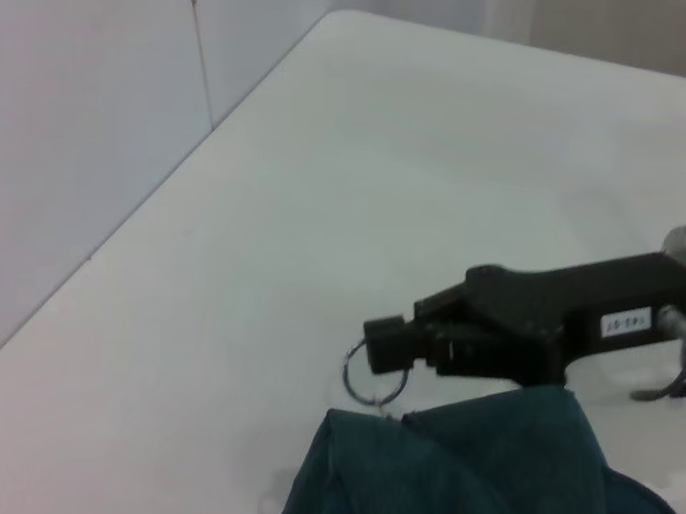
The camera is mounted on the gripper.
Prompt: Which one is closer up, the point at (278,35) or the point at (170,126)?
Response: The point at (170,126).

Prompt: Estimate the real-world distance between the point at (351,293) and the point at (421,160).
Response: 14.3 centimeters.

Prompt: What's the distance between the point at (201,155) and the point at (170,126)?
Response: 4.2 centimeters.

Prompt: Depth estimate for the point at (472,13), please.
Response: 117.0 centimeters.

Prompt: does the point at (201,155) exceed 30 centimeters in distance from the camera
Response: Yes.

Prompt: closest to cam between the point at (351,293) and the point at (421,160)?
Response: The point at (351,293).

